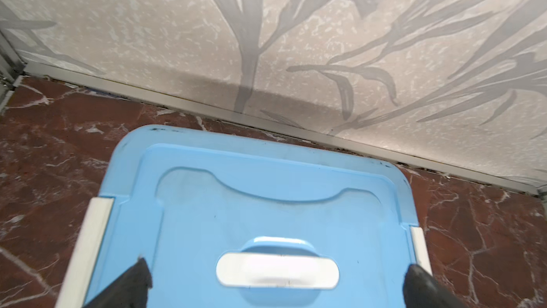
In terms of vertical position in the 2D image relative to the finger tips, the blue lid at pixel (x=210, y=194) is further up.
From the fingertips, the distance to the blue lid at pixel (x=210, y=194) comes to 16.8 cm.
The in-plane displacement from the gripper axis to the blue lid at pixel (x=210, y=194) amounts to 5.9 cm to the left and 7.5 cm down.
